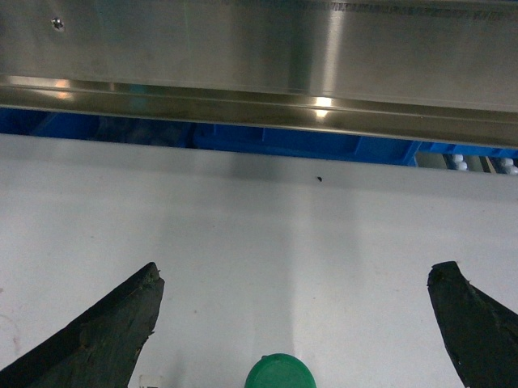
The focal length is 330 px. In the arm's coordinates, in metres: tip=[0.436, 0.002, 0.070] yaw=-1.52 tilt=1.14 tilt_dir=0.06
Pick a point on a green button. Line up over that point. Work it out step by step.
Green button: at (278, 371)
Spot straight below the gripper: (279, 361)
Error right in the picture ≈ -0.003 m
Error up in the picture ≈ -0.017 m
Picture right, in the arm's axes = (cos(yaw), sin(yaw)) = (cos(-1.52), sin(-1.52)) = (0.051, -0.999)
Picture up, in the arm's axes = (-sin(yaw), cos(yaw)) = (0.999, 0.051)
Move = error right · picture right + error up · picture up = -0.003 · (0.051, -0.999) + (-0.017) · (0.999, 0.051) = (-0.017, 0.002) m
Goal = tip + move = (0.436, 0.002) + (-0.017, 0.002) = (0.419, 0.004) m
Length of the move = √((-0.017)² + 0.002²) = 0.017 m
Already lined up (within 0.02 m)? 0.017 < 0.02, so yes
